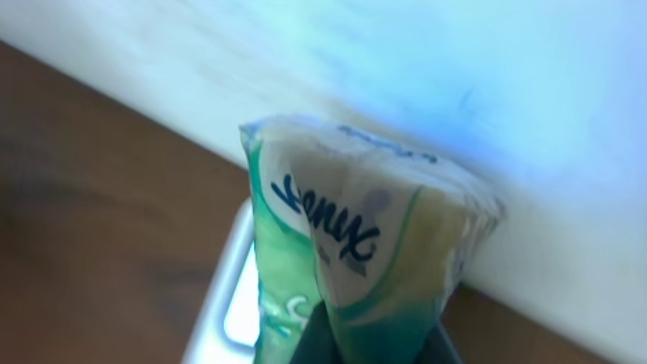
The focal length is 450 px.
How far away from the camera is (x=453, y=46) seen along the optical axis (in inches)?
7.78

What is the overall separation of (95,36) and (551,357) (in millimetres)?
414

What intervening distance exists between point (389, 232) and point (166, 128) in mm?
334

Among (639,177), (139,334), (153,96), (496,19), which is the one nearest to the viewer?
(496,19)

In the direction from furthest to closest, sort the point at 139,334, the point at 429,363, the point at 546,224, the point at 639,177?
the point at 139,334, the point at 546,224, the point at 639,177, the point at 429,363

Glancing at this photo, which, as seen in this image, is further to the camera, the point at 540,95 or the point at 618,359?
the point at 618,359

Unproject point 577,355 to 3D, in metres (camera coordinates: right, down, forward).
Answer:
(0.206, 0.141, 0.345)

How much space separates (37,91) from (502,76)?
0.348 meters

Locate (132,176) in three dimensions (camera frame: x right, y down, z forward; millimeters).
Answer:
(-141, -4, 345)

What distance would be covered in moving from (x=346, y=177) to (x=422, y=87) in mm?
163

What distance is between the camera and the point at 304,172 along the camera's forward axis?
0.079 meters

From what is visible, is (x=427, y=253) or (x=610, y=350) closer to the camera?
(x=427, y=253)

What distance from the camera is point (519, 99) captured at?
0.204 meters

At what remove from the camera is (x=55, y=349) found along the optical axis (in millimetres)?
281

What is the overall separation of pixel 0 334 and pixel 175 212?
12.2cm

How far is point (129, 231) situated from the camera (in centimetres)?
32.4

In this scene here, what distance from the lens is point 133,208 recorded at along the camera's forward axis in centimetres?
33.3

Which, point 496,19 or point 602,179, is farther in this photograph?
point 602,179

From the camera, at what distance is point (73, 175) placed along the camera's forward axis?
13.30 inches

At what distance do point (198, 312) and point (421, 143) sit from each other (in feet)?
0.607

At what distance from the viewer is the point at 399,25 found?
0.664 ft

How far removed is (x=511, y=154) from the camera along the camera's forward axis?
0.764 feet

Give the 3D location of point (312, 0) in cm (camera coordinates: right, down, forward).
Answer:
(-0.5, -8.7, 21.4)
